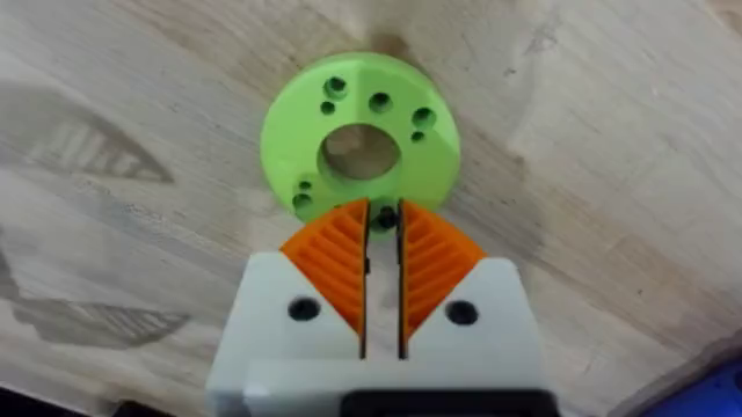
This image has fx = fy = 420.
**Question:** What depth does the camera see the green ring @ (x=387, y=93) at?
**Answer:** 158 mm or so.

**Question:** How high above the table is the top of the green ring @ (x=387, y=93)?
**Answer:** Its top is 34 mm up.

